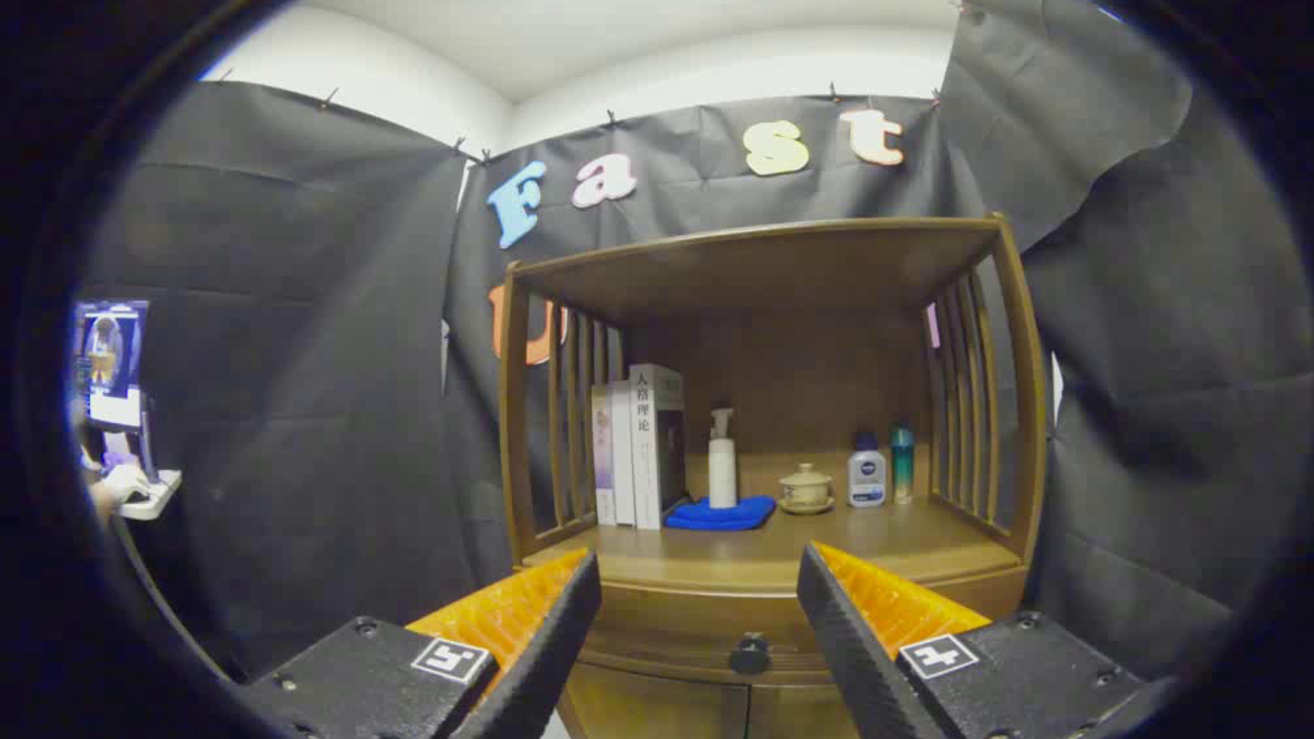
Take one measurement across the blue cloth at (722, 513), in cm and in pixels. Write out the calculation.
Actual size ≈ 14.0 cm
Opposite edges: (670, 513), (769, 513)
Size in pixels = 769 - 670 = 99 px
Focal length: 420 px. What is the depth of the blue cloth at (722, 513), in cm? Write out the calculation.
Distance = focal length * actual size / size in pixels = 420 * 14.0 / 99 = 59.4 cm
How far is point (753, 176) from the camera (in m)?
1.087
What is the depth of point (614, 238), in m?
1.132
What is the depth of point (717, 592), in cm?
34.0
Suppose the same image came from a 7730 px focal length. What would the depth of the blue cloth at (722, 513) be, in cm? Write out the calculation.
Distance = focal length * actual size / size in pixels = 7730 * 14.0 / 99 = 1093.1 cm
